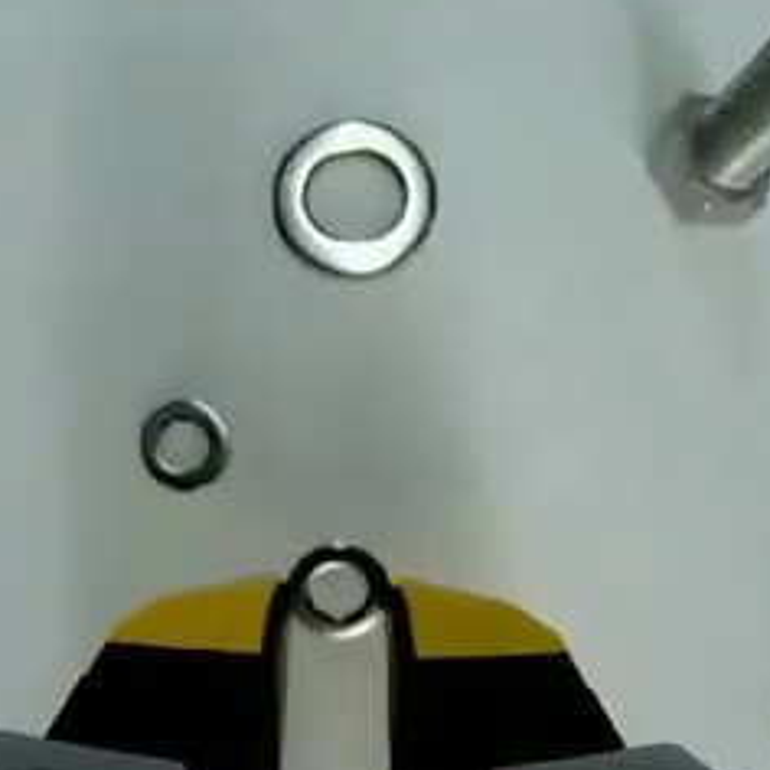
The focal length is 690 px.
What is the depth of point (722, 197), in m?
0.138
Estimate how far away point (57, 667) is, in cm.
13.1
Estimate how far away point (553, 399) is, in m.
0.140
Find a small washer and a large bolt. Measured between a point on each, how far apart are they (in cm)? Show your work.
Small washer: pixel (347, 256), depth ≈ 14.9 cm
Large bolt: pixel (719, 148), depth ≈ 13.1 cm
Difference across the image ≈ 8.4 cm
Depth difference = 14.9 − 13.1 = 1.8 cm
Distance = √(difference across the image² + depth difference²) = √(8.4² + 1.8²) = 8.6 cm
